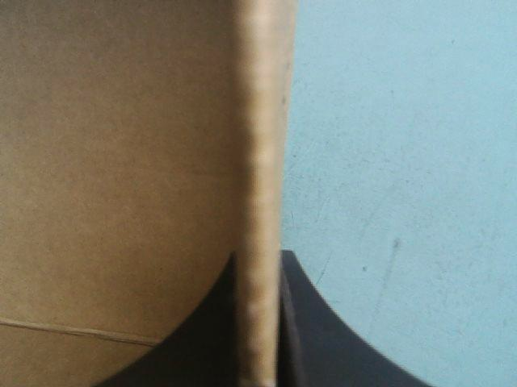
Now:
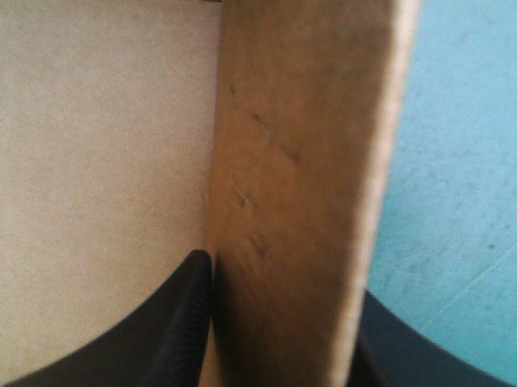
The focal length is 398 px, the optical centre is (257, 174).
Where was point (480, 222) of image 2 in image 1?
[299, 145]
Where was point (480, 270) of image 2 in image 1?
[301, 164]
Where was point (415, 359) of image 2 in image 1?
on the gripper
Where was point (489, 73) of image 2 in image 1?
[296, 93]
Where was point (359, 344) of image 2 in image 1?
on the gripper
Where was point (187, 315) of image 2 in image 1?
on the gripper
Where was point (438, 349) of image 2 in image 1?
on the gripper
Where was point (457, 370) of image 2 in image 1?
on the gripper
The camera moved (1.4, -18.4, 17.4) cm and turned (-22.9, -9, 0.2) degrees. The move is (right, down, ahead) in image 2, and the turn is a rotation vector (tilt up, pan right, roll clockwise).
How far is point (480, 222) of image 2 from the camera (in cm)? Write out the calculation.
Same point in image 1: (299, 145)
Lens distortion: small
Without the rotation = (299, 145) rotated by (22.9, 9, -0.2) degrees = (374, -34)
Parallax in y = -34 - 222 = -256 px
Pixels from centre = -34 - 174 = -208 px
Depth = (focal length * move down - pixels from centre * move ahead) / parallax = (398 * (-18.4) - (-208) * 17.4) / (-256) = (-7323.2 - (-3619.2)) / (-256) = -3704 / (-256) = 14.5 cm
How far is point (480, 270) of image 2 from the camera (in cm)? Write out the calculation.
Same point in image 1: (301, 164)
Lens distortion: small
Without the rotation = (301, 164) rotated by (22.9, 9, -0.2) degrees = (374, -10)
Parallax in y = -10 - 270 = -280 px
Pixels from centre = -10 - 174 = -184 px
Depth = (focal length * move down - pixels from centre * move ahead) / parallax = (398 * (-18.4) - (-184) * 17.4) / (-280) = (-7323.2 - (-3201.6)) / (-280) = -4121.6 / (-280) = 14.7 cm
